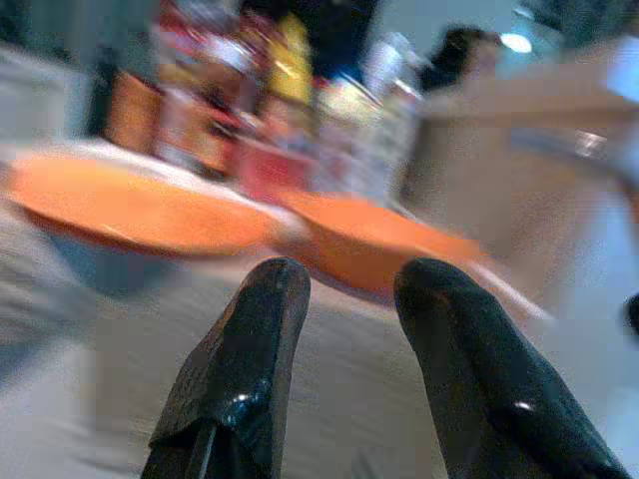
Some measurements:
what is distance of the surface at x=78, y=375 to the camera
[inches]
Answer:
Approximately 11.9 inches
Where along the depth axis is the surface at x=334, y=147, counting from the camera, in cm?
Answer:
Approximately 57.5 centimeters
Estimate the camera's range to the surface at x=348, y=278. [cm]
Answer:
Approximately 31.7 centimeters
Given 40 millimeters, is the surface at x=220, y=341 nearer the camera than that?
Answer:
No
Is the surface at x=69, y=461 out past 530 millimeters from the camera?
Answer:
No
